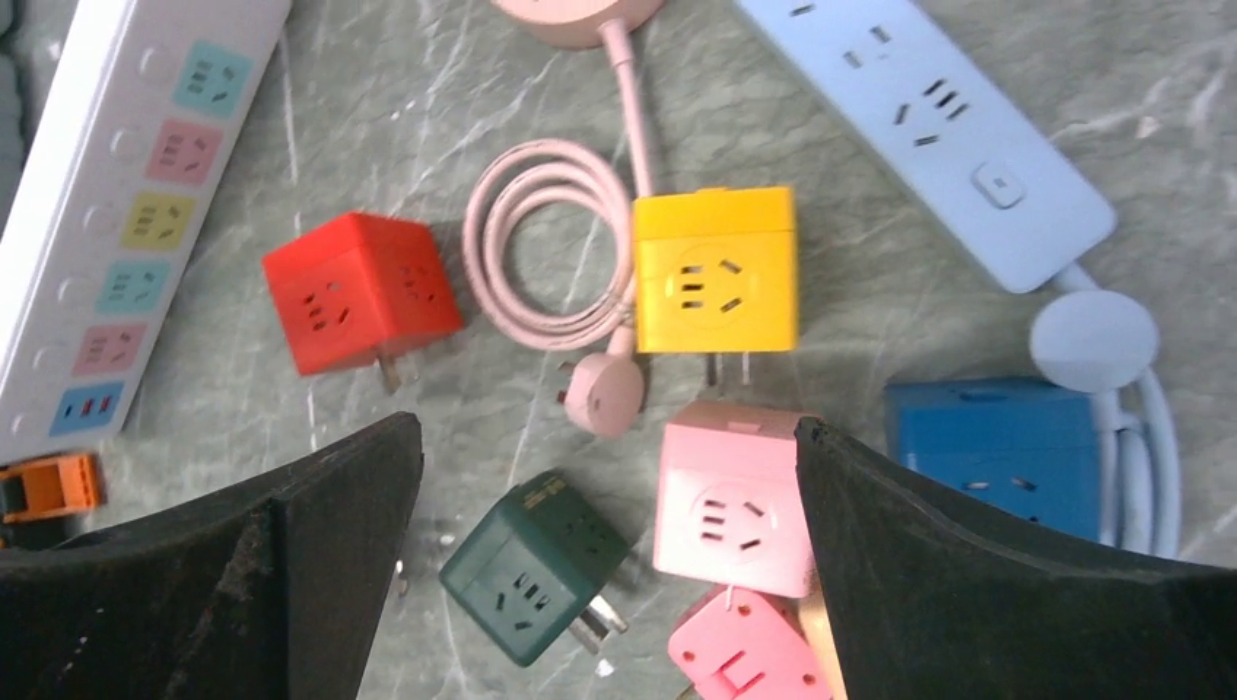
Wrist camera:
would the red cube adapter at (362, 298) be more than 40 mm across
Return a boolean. true
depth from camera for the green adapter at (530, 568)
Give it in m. That's 0.263 m.
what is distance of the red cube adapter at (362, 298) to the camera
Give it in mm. 274 mm, roughly.
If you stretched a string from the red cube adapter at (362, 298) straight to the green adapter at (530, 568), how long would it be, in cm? Best guess: 13.6 cm.
